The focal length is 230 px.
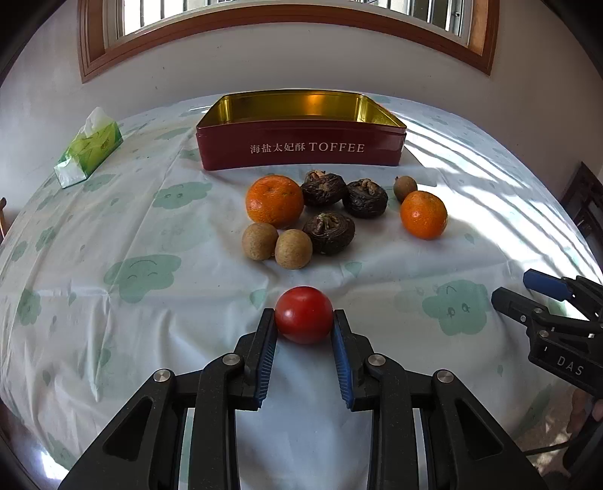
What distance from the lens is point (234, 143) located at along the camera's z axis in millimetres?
210

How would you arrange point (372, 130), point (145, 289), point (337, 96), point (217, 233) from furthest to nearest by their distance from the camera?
point (337, 96) → point (372, 130) → point (217, 233) → point (145, 289)

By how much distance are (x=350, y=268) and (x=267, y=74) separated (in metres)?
0.695

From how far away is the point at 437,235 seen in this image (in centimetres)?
16.1

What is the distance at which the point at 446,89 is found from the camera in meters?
0.565

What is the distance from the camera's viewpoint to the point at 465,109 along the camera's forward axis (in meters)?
0.615

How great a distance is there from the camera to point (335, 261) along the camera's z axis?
0.156 meters

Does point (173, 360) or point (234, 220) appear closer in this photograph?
point (173, 360)

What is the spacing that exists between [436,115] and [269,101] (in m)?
0.469

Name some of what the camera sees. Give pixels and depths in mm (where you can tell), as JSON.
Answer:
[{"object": "green tissue pack", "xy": [90, 150]}, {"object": "open red toffee tin", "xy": [301, 149], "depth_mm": 225}, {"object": "small red tomato", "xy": [303, 314], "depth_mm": 103}]

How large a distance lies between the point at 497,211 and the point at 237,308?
0.307 metres

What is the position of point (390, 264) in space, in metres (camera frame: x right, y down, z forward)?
(0.062, 0.007, 0.156)

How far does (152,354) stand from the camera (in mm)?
108

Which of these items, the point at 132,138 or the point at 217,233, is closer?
the point at 217,233

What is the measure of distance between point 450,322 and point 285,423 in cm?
11.9

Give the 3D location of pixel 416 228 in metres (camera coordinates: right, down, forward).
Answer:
(0.087, -0.020, 0.162)

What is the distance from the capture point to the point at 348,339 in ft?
0.300

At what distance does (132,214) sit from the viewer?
18.4 cm
